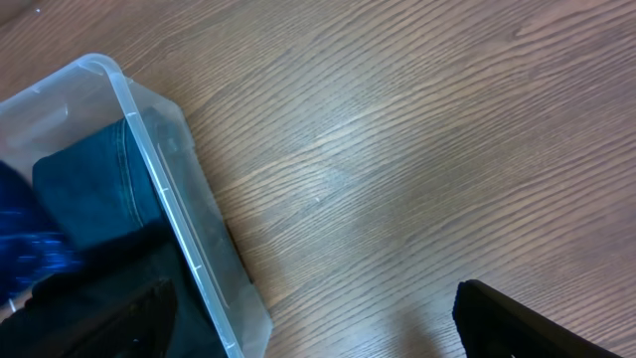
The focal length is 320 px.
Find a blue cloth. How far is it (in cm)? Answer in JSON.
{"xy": [93, 188], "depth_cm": 38.1}
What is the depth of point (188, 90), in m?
0.442
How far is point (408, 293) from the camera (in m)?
0.410
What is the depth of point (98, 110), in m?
0.384
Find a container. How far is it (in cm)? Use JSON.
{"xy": [86, 95], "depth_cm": 35.6}
